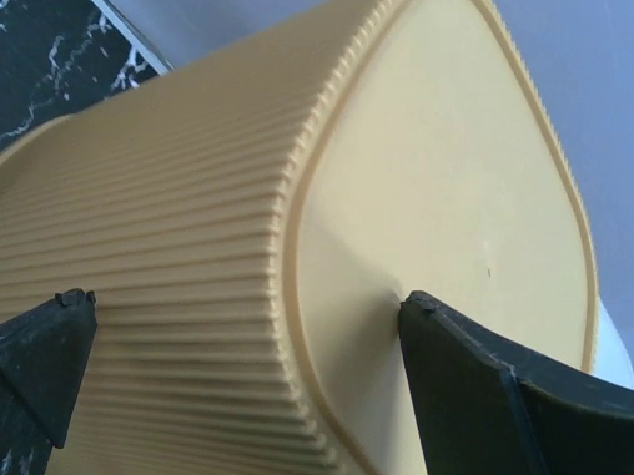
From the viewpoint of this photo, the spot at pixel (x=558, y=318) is 9.6 inches away.
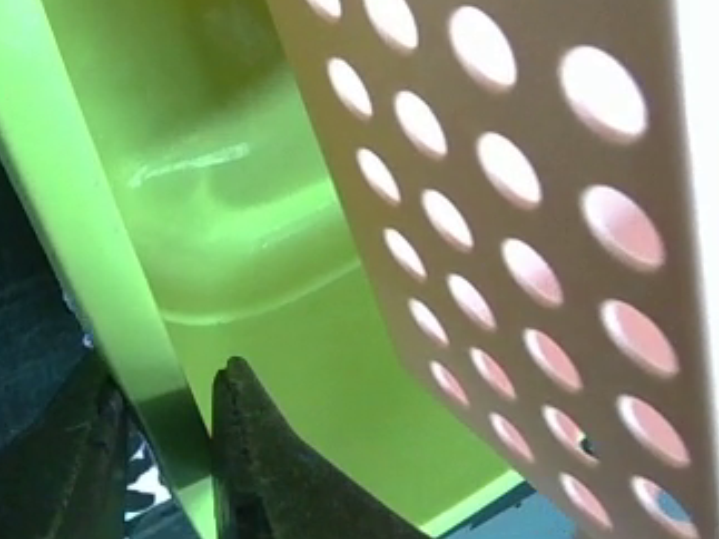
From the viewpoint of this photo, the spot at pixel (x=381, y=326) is 9.0 inches away.
